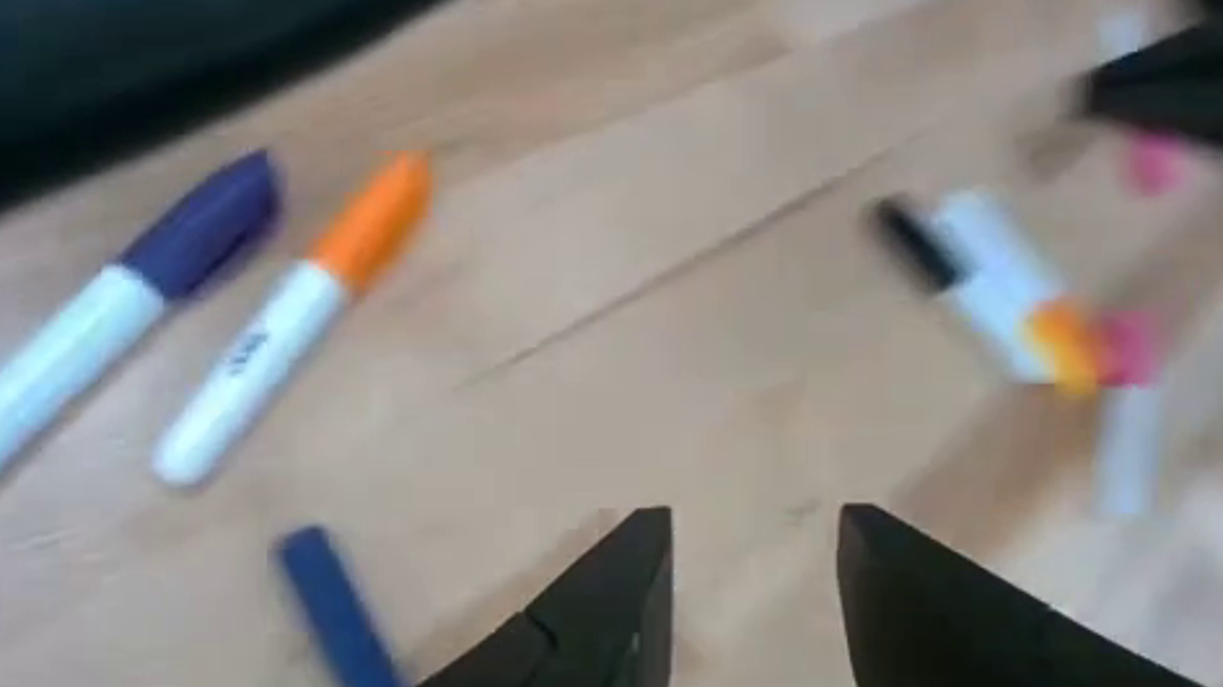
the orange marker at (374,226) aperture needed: 1.2 centimeters
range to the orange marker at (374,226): 18.3 centimeters
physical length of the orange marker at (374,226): 8.7 centimeters
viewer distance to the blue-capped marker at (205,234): 16.6 centimeters
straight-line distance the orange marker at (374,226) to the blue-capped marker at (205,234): 3.3 centimeters
